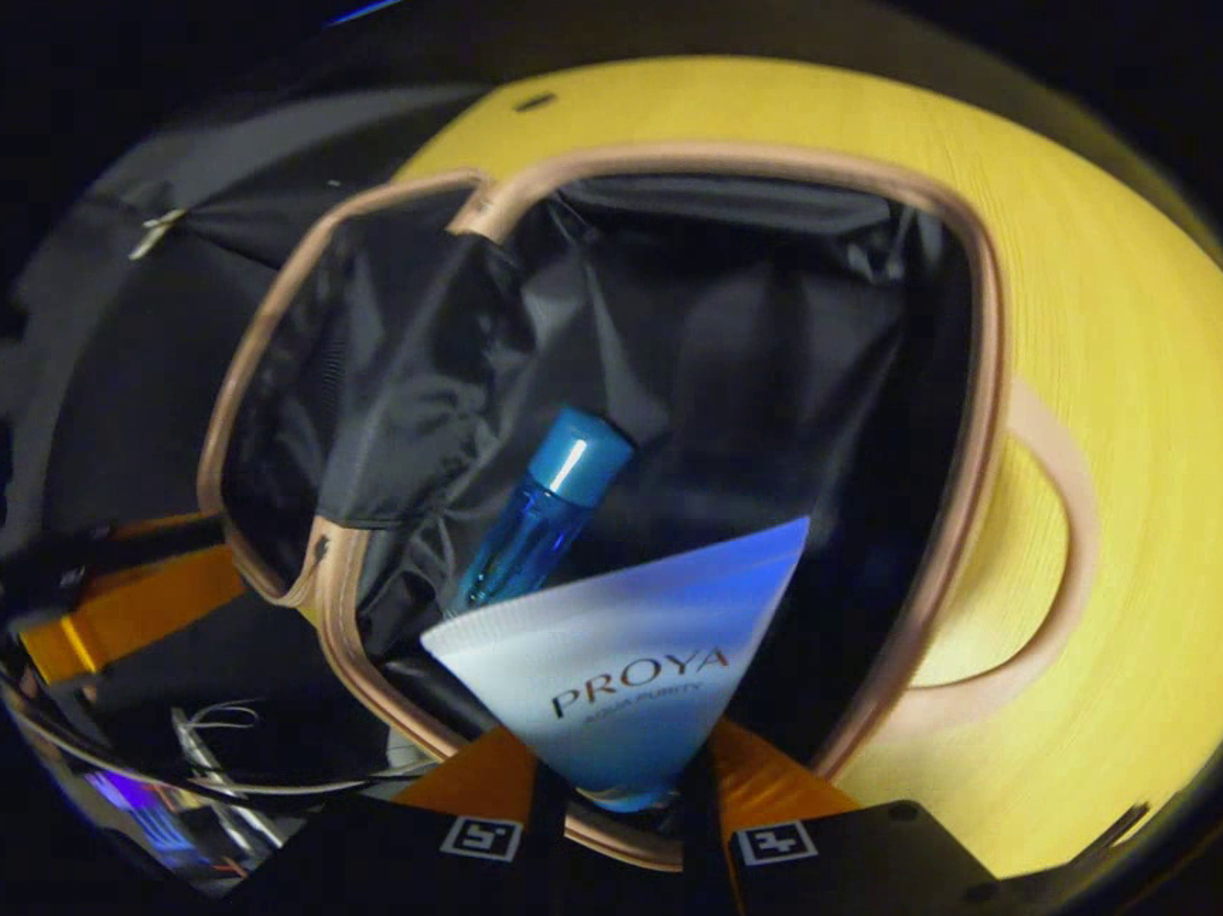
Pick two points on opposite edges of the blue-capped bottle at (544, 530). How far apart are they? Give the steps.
Physical span ~ 3.4 cm
Edges: (506, 506), (569, 545)
Span in pixels = sqrt((569 - 506)**2 + (545 - 506)**2) = 74 px
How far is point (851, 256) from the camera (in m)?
0.15
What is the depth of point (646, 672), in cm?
7.9
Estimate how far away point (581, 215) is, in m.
0.21
